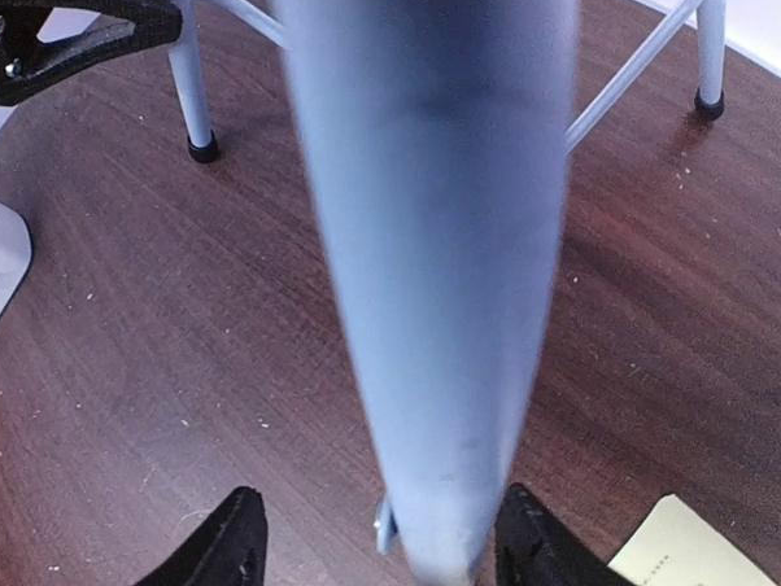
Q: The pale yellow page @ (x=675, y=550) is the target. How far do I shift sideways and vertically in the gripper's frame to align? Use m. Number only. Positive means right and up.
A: 0.136, -0.085
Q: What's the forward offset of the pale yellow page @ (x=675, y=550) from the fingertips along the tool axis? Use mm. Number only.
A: 14
